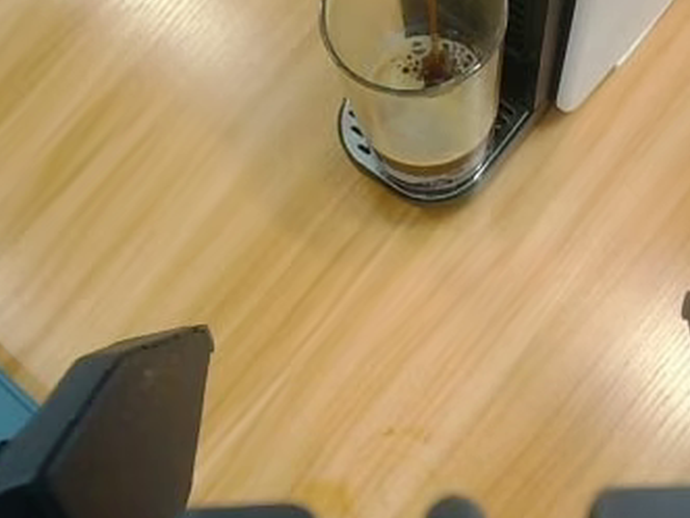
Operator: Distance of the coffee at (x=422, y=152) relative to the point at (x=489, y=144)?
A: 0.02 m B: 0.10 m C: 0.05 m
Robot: C
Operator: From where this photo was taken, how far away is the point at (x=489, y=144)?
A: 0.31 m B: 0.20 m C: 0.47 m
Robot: A
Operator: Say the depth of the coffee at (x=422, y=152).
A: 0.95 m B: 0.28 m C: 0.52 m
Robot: B
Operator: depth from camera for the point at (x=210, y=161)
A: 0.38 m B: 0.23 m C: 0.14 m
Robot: A
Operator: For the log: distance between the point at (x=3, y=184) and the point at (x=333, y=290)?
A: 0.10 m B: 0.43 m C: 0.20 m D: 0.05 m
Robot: C
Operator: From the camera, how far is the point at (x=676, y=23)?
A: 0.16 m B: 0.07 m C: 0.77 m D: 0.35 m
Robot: D
